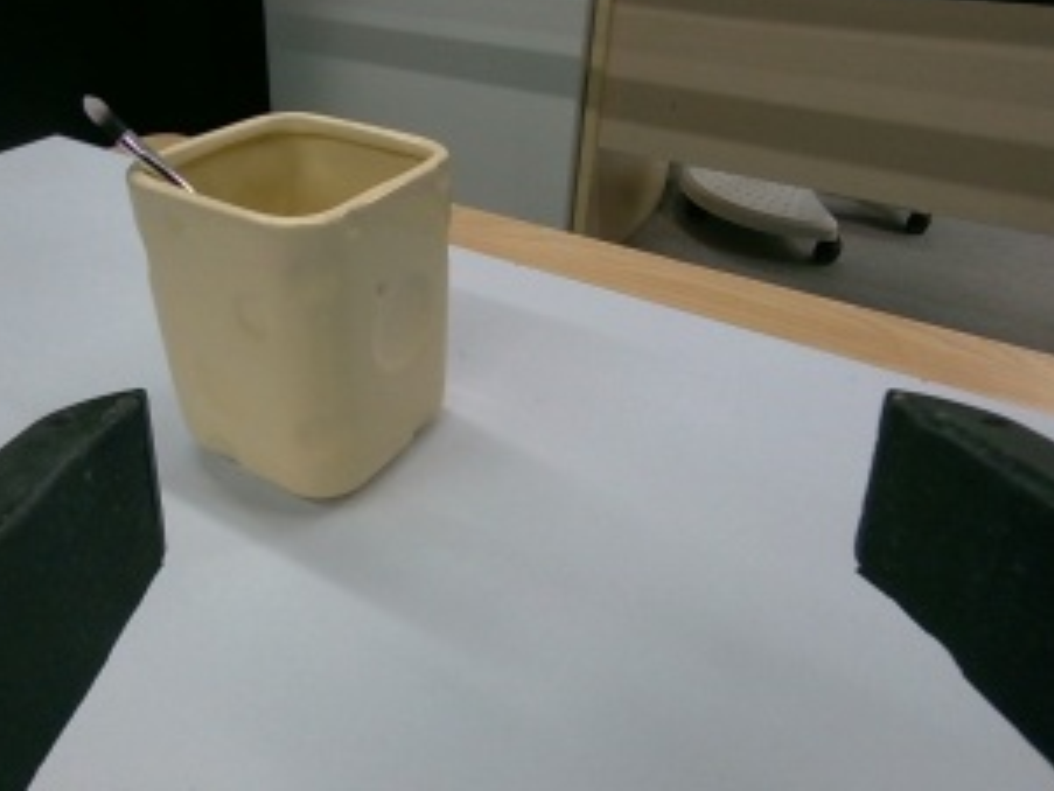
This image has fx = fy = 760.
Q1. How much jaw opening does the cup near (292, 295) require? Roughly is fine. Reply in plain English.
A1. I'd put it at 10 cm.

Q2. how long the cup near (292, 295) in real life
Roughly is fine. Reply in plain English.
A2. close to 14 cm

